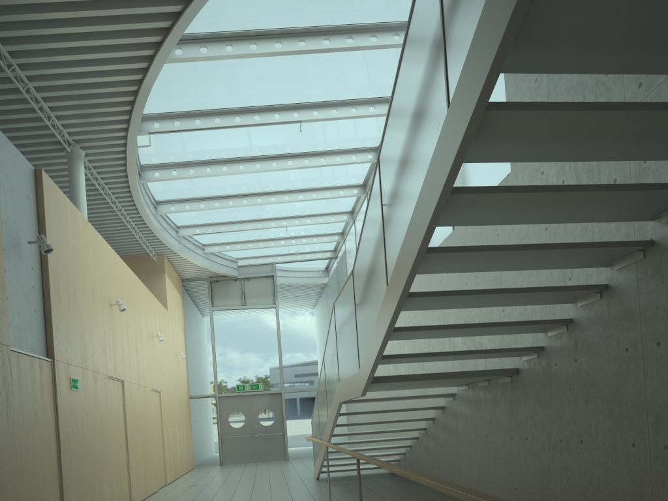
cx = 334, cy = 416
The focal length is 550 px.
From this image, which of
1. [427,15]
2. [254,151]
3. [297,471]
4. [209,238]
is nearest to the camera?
[427,15]

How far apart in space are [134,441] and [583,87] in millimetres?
7860

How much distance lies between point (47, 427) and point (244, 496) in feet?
13.2

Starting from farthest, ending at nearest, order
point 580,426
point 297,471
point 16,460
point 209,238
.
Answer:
point 209,238 → point 297,471 → point 16,460 → point 580,426

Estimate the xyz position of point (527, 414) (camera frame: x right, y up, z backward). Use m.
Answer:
(1.86, 0.02, -5.33)

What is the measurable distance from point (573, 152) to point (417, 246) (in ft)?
2.96

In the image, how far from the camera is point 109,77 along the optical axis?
6.37m

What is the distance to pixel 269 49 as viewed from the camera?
678 cm

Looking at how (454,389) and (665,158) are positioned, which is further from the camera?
(454,389)

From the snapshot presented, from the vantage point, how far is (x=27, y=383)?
17.4 feet

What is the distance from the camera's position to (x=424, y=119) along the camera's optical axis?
2967mm

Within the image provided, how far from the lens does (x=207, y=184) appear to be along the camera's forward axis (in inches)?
433

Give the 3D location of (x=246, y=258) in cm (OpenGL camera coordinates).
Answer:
(-264, 481, -1682)

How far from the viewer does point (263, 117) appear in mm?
8465

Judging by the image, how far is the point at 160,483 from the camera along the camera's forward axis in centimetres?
1138

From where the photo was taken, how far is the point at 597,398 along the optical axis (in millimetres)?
4190

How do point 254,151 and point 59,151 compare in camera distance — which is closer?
point 59,151

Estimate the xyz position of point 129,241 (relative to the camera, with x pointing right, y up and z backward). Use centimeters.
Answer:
(-459, 392, -1244)

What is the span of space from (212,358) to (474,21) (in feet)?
49.3

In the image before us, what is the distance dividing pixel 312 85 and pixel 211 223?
5.93m

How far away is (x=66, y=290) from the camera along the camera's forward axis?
6472 millimetres

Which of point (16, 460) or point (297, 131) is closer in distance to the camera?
point (16, 460)

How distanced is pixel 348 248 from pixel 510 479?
35.2 feet
